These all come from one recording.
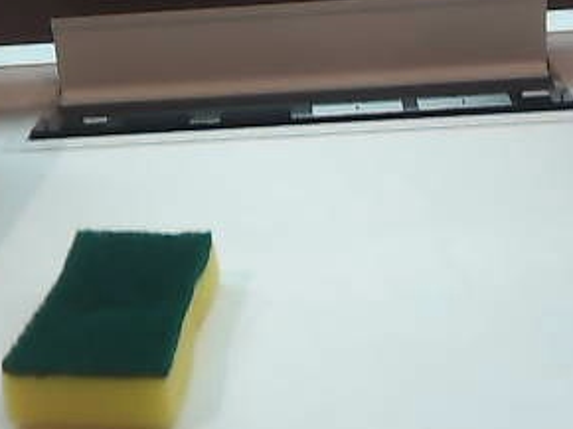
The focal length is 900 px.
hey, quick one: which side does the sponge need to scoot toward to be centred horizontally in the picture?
right
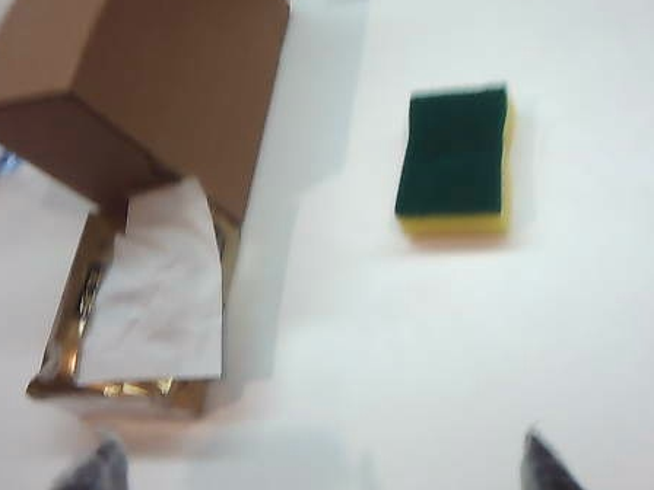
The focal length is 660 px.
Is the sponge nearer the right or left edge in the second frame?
right
